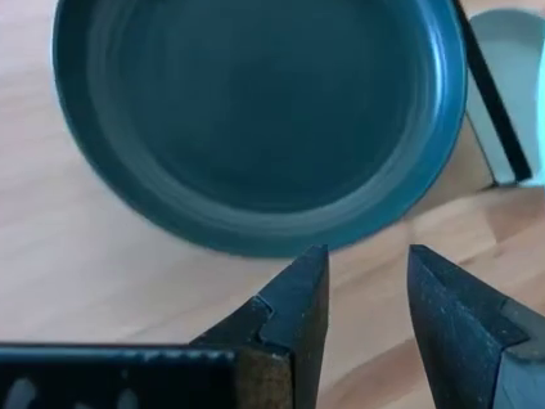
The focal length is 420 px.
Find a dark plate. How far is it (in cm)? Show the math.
Position in the image: (259, 91)
Edge pixels: (62, 107), (465, 107)
Size in the image = 465 - 62 = 403 px
Actual size ≈ 18.9 cm
Distance from the camera = focal length × actual size / size in the image = 420 × 18.9 / 403 = 19.7 cm
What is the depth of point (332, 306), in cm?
37.4
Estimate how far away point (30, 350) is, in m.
0.034
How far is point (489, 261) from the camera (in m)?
0.411
